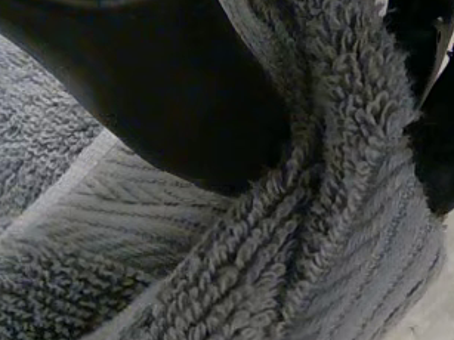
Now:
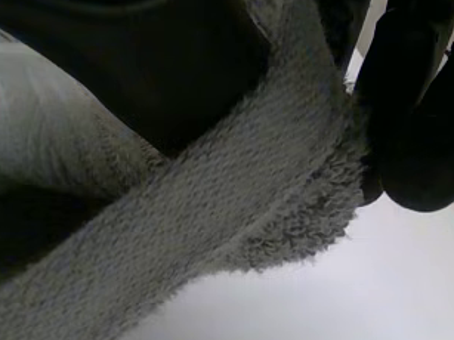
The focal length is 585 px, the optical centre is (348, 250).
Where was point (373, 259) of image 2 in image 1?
out of view
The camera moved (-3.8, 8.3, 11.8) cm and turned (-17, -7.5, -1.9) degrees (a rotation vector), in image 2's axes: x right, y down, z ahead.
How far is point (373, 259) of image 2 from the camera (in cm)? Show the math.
In image 1: out of view, so can't triangulate
Depth ~ 45.6 cm
